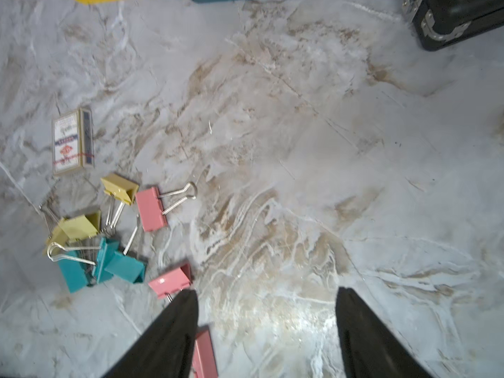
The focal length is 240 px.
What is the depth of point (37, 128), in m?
0.404
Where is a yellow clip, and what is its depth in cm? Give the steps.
Pixel: (119, 186)
Edges: (101, 178), (134, 195)
Apparent span = sqrt((134 - 101)^2 + (195 - 178)^2) = 37 px
Physical span ≈ 5.3 cm
Depth = focal length * physical span / apparent span = 240 * 5.3 / 37 = 34.4 cm
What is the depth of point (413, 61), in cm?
25.6
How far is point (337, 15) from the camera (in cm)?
28.5
